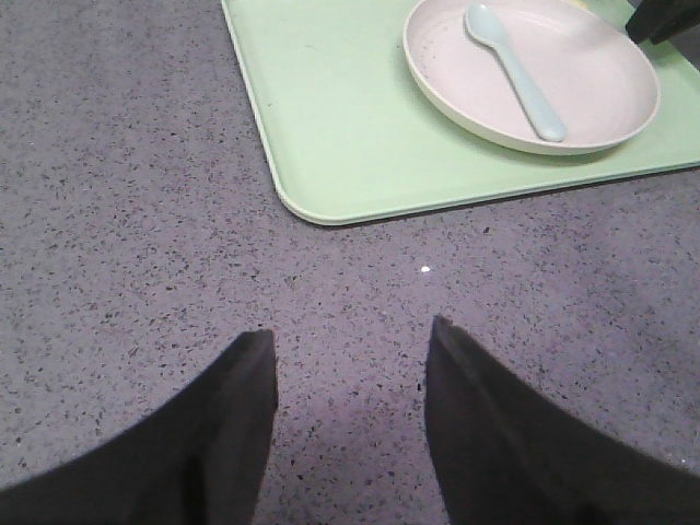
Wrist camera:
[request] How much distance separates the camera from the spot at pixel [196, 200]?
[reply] 33 centimetres
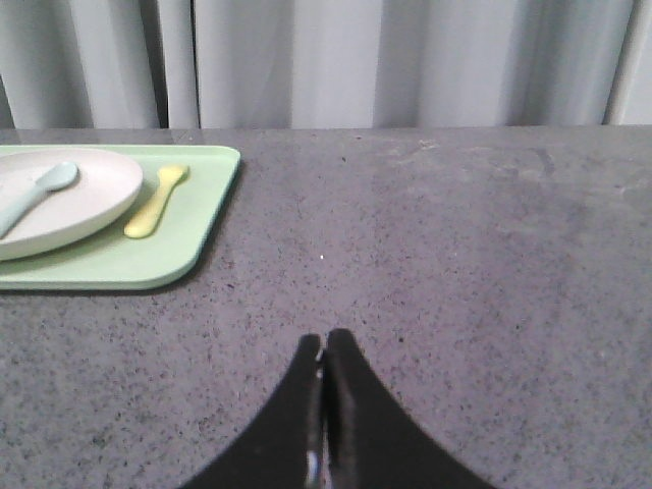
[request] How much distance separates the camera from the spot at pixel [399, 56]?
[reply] 63 centimetres
